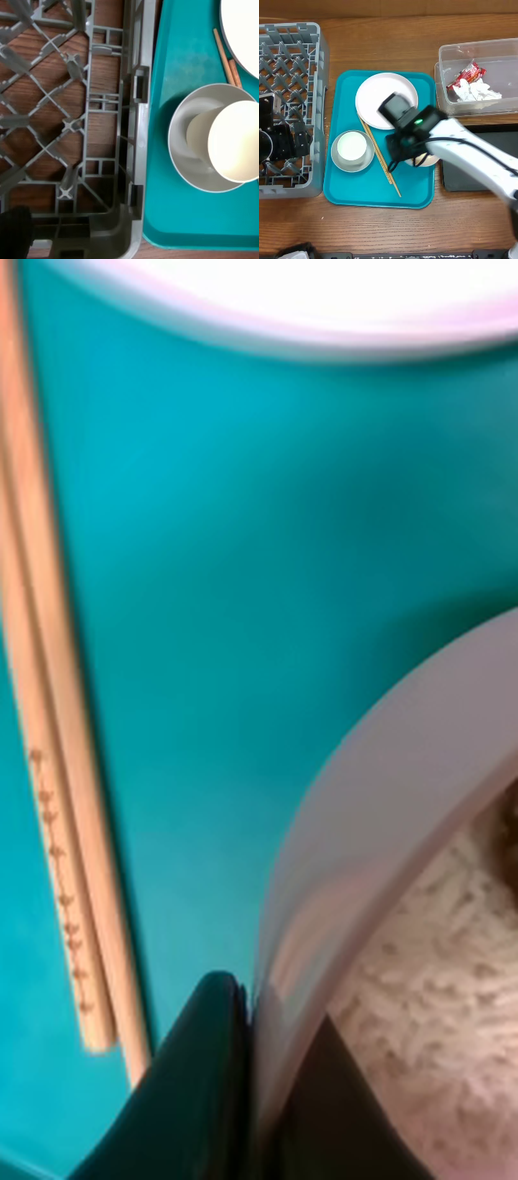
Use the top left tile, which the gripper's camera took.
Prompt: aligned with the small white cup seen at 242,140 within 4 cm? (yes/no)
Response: No.

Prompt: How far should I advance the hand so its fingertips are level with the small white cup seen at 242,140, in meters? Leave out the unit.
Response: 0.140

